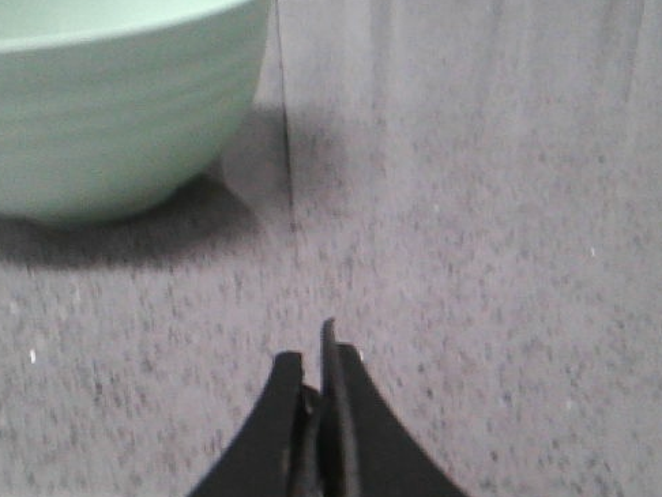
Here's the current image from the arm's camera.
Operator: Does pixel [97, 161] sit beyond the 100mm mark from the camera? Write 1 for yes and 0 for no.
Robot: 1
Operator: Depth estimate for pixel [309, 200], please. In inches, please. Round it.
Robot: 13in
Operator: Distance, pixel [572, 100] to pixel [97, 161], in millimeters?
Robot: 303mm
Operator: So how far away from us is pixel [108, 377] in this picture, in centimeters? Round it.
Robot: 22cm
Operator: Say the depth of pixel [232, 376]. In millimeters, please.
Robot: 221mm
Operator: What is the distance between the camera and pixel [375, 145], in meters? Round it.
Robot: 0.38m
